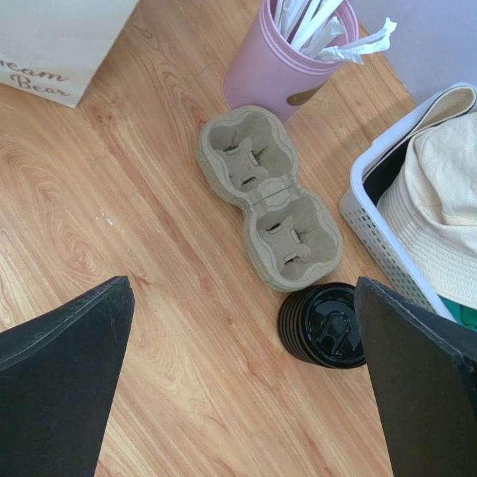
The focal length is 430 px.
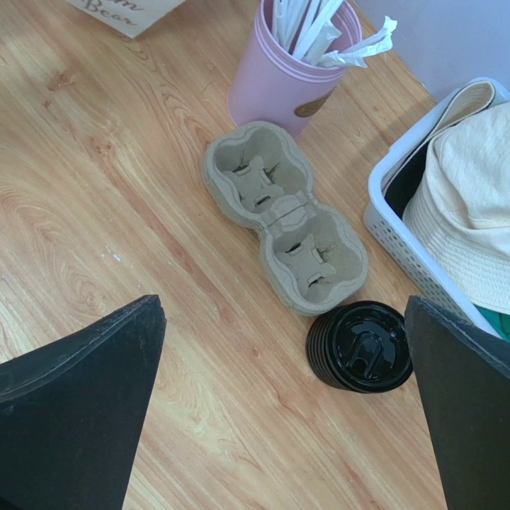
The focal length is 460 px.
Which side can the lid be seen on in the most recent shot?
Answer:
Right
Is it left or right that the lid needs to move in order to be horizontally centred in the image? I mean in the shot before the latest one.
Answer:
Left
